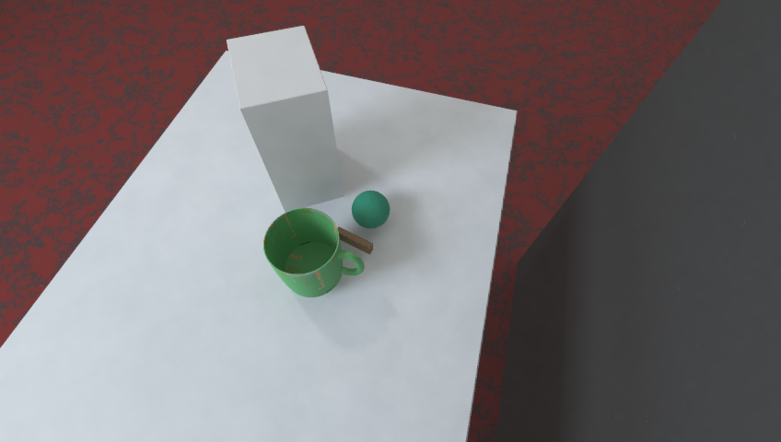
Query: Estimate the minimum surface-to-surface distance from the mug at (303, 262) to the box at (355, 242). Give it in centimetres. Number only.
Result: 1.5
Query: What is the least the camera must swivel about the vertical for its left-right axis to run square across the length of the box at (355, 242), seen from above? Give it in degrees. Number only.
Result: 64
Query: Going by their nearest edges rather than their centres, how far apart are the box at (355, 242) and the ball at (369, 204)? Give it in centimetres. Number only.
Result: 1.6
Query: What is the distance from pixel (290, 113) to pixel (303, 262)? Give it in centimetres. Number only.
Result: 21.5
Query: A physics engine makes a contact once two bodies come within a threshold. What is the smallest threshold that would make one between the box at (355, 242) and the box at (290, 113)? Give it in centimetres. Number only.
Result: 6.1
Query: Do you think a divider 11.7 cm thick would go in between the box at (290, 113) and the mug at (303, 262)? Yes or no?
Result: No.
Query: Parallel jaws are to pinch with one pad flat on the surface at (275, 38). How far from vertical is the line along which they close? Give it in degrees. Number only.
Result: 0
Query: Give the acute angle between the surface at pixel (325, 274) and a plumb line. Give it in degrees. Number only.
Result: 1
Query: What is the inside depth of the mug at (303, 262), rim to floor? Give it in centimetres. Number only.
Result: 9.0
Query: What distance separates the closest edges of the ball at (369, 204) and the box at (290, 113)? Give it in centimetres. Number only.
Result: 3.1
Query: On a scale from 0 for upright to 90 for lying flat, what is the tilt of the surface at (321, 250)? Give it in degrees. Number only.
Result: 90
